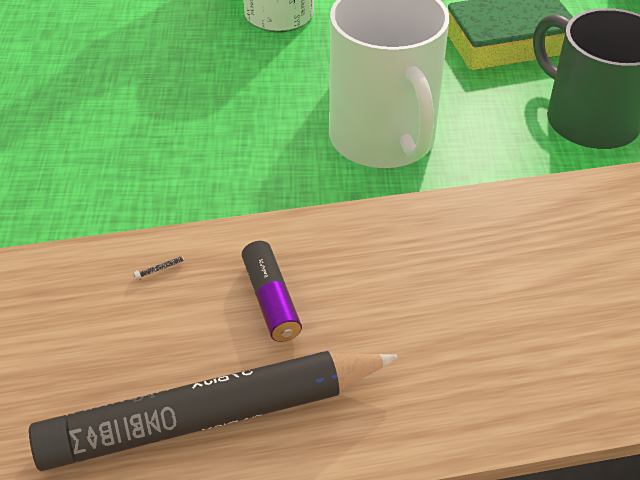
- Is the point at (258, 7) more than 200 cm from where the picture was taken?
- no
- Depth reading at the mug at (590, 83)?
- The z-distance from the camera to the mug at (590, 83) is 70.0 cm.
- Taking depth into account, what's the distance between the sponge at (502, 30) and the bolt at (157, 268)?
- As the crow flies, the sponge at (502, 30) to the bolt at (157, 268) is 48.5 cm.
